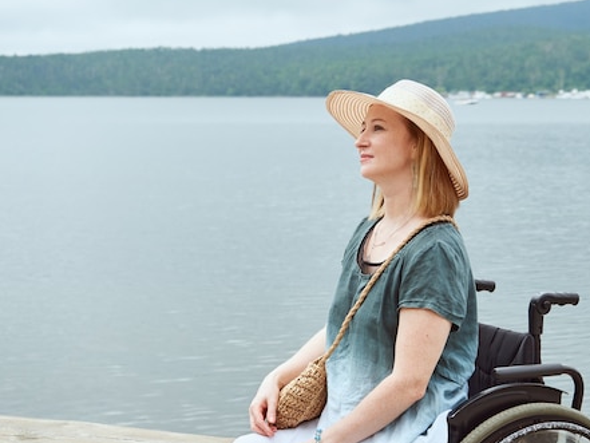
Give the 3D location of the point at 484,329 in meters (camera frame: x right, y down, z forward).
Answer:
(0.44, 0.25, 2.90)

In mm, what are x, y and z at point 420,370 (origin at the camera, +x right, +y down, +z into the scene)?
(251, 296, 2519)

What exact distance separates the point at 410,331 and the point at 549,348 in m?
6.74

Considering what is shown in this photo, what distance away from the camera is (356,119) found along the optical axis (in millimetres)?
2979

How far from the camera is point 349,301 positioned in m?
2.73

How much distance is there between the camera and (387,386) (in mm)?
2536

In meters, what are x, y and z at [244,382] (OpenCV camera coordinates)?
(-0.34, 1.07, 8.43)

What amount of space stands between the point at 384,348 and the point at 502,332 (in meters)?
0.36

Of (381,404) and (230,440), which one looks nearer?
(381,404)

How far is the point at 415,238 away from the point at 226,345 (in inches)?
280

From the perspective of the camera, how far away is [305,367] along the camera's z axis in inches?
115

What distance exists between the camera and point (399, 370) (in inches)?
99.4

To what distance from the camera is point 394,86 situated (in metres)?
2.71

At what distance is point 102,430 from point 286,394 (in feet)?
2.49

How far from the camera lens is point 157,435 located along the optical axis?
129 inches

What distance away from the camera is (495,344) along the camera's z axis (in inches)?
112

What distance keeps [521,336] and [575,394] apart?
6.9 inches

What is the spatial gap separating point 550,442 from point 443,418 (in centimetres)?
23

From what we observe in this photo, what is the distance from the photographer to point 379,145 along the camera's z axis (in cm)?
272

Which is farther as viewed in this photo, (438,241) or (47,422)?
(47,422)
